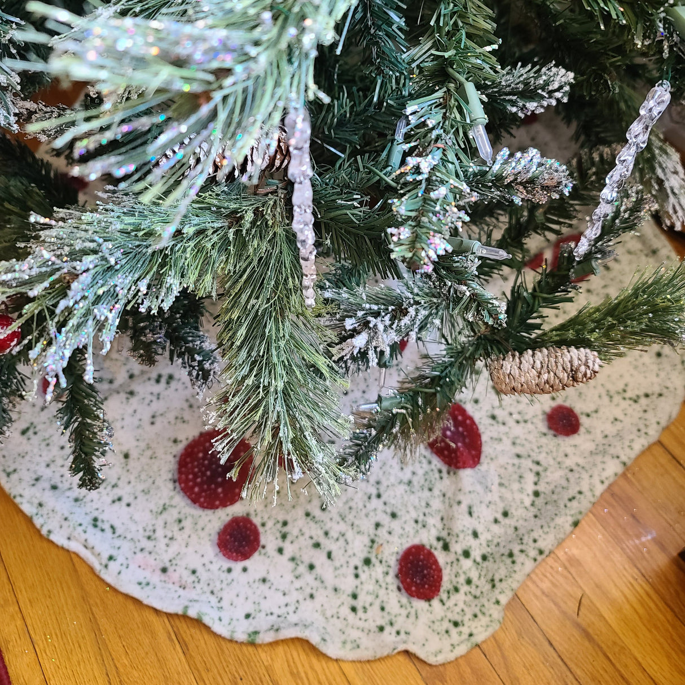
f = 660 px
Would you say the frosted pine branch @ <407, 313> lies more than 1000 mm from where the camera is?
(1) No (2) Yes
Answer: 1
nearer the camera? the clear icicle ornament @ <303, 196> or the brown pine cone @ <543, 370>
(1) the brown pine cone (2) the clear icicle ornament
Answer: 2
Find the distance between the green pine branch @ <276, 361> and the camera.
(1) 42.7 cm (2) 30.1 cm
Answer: 1
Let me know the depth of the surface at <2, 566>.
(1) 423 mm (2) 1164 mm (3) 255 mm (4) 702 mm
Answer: 4
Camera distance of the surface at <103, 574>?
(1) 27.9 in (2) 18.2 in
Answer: 1
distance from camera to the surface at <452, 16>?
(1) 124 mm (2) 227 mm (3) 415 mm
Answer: 3
